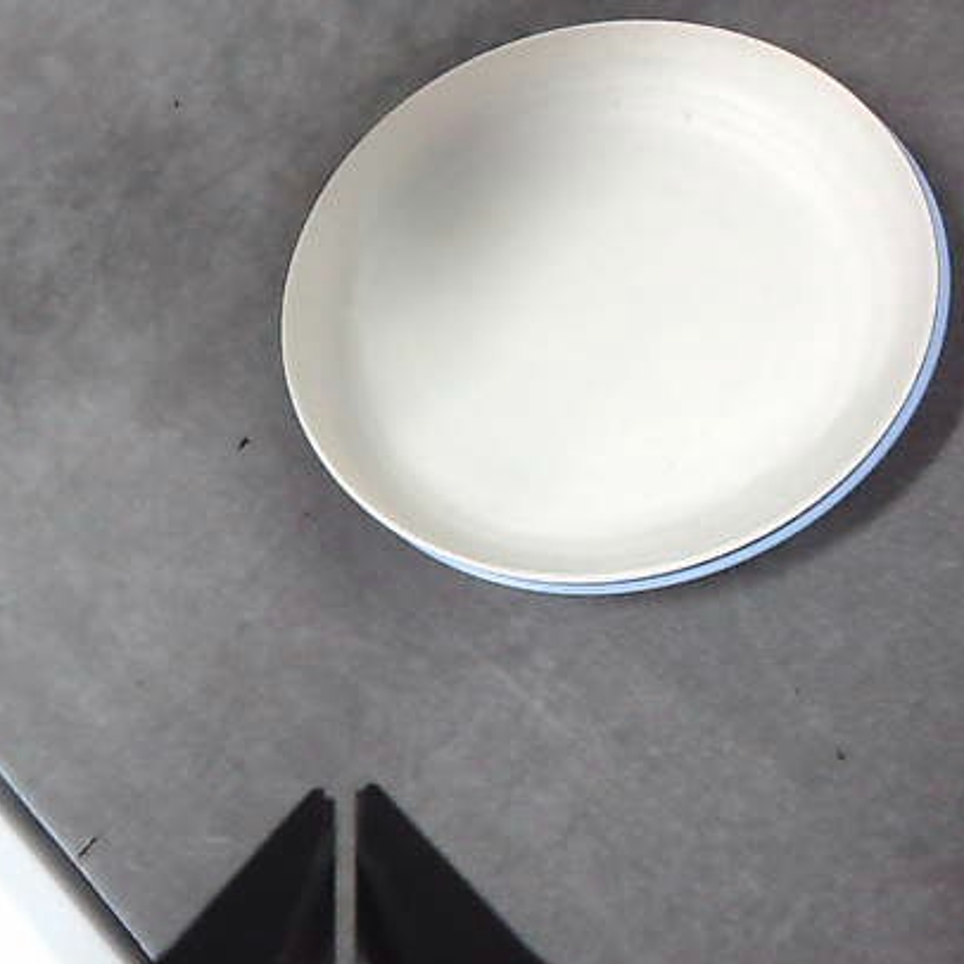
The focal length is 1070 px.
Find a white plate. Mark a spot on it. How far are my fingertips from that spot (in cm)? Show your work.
Where the fingertips would meet: pixel (348, 823), depth ≈ 12.3 cm
White plate: pixel (618, 286), depth ≈ 37.0 cm
Forward = object depth − fingertip depth = 37.0 − 12.3 = 24.7 cm
Right of the fingertips ≈ 9.5 cm
Down from the fingertips ≈ -12.6 cm
Total distance = √(forward² + right² + down²) = √(24.7² + 9.5² + (-12.6)²) = 29.3 cm
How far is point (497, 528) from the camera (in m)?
0.349
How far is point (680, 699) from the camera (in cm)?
32.2
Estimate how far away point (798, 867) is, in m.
0.296
